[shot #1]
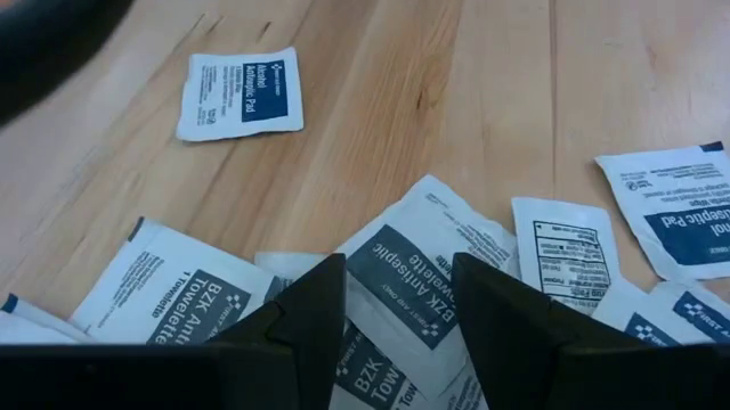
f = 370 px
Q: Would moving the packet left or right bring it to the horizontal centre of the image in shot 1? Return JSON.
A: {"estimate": "right"}
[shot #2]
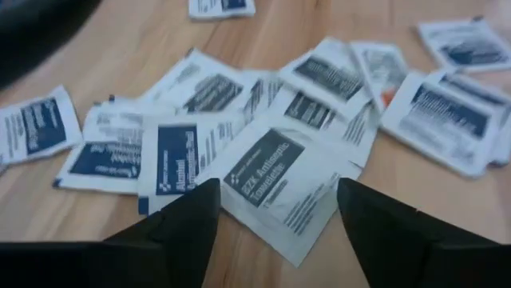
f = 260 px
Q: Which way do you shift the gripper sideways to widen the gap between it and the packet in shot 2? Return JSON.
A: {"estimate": "left"}
